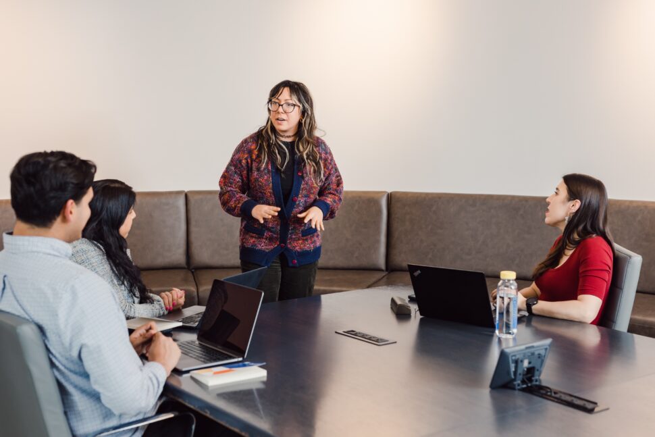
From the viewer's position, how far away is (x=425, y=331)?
2367 millimetres

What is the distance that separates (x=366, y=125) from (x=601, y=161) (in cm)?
161

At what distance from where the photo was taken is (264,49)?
4977mm

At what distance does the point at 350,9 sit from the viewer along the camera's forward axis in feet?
16.3

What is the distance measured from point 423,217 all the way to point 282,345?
265 cm

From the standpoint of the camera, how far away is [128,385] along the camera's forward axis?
5.34 ft

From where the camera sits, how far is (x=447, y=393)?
1.75 meters

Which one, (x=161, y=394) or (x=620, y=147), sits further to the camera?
(x=620, y=147)

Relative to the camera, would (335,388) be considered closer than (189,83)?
Yes

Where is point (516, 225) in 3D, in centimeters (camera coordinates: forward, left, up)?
(447, -121, -4)

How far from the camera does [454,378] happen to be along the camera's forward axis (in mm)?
1865

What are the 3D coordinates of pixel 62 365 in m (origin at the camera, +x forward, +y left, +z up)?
(1.67, 0.63, -0.35)

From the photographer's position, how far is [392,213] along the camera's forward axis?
15.6 ft

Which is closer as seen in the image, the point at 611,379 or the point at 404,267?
the point at 611,379

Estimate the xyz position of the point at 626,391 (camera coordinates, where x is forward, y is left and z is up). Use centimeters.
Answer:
(177, -76, -44)

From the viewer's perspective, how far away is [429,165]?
16.3 ft

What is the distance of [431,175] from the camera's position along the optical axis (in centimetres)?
497

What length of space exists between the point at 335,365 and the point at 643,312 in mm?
2344

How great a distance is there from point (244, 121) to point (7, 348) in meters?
3.54

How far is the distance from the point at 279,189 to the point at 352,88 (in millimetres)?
1993

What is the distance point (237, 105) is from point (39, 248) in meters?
3.46
